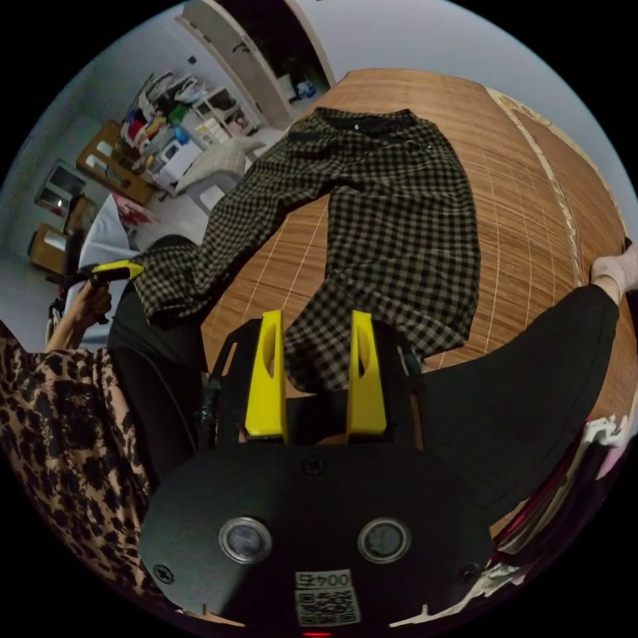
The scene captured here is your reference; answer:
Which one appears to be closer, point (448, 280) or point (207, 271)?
point (448, 280)

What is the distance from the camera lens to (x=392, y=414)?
0.064m

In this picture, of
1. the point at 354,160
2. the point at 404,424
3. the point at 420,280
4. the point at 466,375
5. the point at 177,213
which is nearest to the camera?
the point at 404,424

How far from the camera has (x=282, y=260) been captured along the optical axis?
1.093 ft

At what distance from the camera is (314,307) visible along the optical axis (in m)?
0.293

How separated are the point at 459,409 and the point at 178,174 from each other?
9.270 ft

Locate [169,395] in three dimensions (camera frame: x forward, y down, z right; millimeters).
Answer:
(249, 128, -252)

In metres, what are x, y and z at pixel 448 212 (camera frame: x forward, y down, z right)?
(0.249, -0.179, 0.218)

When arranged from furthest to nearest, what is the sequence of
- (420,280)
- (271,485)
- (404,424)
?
1. (420,280)
2. (404,424)
3. (271,485)

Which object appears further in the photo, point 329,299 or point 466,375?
point 329,299

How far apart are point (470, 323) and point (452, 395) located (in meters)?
0.107

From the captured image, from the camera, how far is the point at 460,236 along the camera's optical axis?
239 mm

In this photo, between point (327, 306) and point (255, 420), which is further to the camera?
point (327, 306)

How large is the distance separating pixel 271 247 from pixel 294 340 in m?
0.188

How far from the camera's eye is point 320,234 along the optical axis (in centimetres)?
32.0

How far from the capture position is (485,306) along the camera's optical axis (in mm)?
219

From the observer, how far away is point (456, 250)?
23.9 cm

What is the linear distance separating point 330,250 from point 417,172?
0.790 ft

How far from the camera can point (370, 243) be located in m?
0.285

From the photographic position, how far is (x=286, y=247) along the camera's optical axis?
33.7 centimetres

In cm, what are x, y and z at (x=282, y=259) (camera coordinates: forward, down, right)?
(33.3, -10.7, -6.5)

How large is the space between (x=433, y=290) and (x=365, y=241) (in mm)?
128

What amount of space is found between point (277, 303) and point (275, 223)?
0.167m
